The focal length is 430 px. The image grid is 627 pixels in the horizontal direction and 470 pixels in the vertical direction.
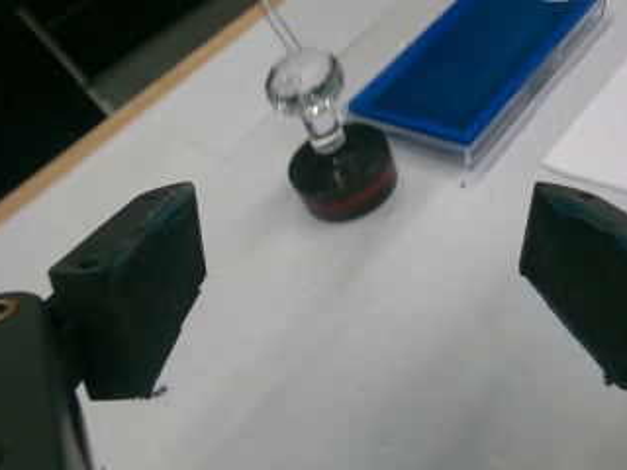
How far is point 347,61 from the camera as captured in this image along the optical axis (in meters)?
0.31

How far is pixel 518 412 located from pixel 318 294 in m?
0.09

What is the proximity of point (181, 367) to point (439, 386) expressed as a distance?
116 mm

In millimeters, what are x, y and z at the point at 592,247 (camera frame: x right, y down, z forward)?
(54, 2, 79)

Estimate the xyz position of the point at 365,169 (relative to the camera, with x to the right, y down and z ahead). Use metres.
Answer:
(0.024, -0.031, 0.197)

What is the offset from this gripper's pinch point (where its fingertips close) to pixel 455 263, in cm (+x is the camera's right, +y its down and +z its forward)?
(4.8, 1.6, 6.8)

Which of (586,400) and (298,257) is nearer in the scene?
(586,400)

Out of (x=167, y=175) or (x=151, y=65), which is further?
(x=151, y=65)

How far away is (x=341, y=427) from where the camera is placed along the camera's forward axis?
15.2 cm

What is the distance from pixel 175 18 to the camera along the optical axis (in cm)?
158.0

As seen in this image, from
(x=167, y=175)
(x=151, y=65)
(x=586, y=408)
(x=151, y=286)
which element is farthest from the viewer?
(x=151, y=65)

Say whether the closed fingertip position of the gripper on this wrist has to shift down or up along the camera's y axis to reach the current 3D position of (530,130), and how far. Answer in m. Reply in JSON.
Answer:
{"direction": "up", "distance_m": 0.048}

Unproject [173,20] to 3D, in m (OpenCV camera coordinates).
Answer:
(-0.508, -0.782, 1.580)

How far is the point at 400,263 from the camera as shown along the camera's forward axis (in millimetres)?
186

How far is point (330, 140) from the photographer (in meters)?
0.20

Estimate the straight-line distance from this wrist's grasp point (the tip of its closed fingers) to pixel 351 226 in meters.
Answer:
0.10

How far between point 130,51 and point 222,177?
1509 mm

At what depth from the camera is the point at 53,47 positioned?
1.40 m

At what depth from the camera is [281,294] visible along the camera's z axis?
0.659 ft

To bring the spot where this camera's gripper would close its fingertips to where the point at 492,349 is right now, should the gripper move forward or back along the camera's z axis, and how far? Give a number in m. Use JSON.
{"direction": "forward", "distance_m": 0.040}

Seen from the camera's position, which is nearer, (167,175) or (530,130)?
(530,130)

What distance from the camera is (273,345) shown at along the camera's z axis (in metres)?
0.18

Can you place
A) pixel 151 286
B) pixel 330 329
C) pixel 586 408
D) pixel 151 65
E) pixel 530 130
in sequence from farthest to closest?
1. pixel 151 65
2. pixel 530 130
3. pixel 330 329
4. pixel 586 408
5. pixel 151 286

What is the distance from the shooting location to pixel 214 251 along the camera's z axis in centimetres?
23.9

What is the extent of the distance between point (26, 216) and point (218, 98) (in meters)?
0.18

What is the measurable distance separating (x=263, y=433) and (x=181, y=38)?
1736 millimetres

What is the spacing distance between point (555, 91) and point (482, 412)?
169 mm
